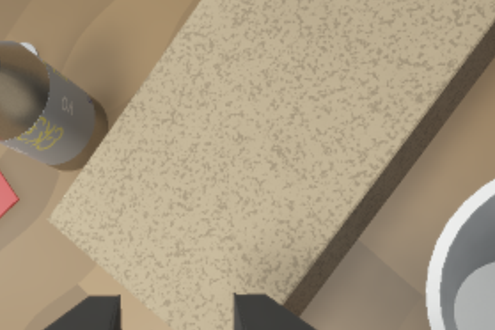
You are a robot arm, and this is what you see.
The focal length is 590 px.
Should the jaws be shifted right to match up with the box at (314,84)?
Yep.
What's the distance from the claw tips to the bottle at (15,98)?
14.1 centimetres.
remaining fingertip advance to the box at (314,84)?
9.0 centimetres.
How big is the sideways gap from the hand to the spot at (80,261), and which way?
Left: 5.0 centimetres.
